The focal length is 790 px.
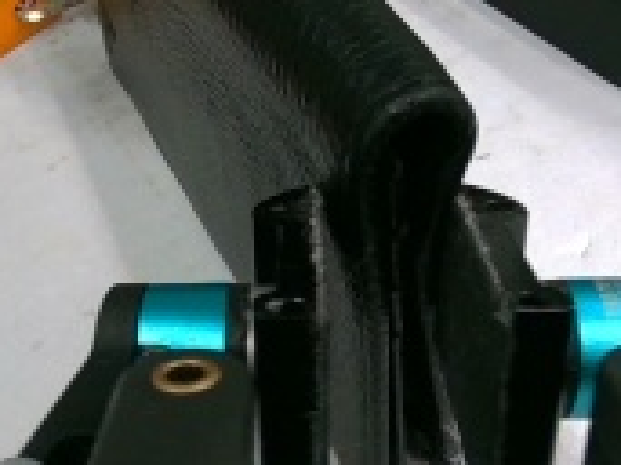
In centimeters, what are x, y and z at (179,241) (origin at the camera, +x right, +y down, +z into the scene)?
(-3.4, 0.3, 20.7)

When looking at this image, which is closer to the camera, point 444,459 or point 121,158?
point 444,459

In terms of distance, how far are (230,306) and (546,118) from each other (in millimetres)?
169

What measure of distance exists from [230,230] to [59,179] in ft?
0.240

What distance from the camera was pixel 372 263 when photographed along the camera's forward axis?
0.335 ft

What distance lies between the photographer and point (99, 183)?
226 mm

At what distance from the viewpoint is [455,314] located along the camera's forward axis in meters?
0.098

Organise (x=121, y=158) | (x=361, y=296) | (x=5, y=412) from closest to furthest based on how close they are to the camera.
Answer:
(x=361, y=296) → (x=5, y=412) → (x=121, y=158)

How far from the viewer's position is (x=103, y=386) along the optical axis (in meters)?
0.082

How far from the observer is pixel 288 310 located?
84mm

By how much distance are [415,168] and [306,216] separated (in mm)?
15

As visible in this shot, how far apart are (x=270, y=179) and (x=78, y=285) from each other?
3.36 inches

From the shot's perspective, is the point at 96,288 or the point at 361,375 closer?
the point at 361,375

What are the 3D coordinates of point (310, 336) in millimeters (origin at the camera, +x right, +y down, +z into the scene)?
(0, 11, 84)

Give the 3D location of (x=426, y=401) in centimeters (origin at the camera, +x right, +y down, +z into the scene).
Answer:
(1.9, 2.7, 12.4)

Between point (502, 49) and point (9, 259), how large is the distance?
0.165 meters

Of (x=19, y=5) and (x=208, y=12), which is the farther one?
(x=19, y=5)

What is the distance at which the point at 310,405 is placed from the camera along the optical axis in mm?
86

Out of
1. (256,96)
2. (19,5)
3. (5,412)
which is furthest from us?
(19,5)

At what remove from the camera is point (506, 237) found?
0.094 meters

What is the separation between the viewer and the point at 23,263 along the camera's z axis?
0.205m

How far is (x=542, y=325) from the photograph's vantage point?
82 mm

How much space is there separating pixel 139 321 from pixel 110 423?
2.2 cm
